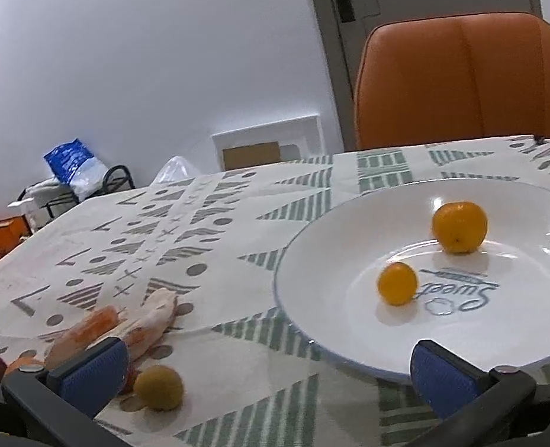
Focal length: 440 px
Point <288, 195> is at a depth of 1.5 feet.
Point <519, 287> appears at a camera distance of 0.8 feet.
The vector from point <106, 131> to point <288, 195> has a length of 5.7 feet.
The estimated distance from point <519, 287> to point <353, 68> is 5.0 feet.
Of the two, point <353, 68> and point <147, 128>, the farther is point <147, 128>.
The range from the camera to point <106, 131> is 6.4 feet.
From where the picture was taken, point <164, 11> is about 5.5 feet away.
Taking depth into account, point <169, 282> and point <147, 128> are 5.6 feet apart.
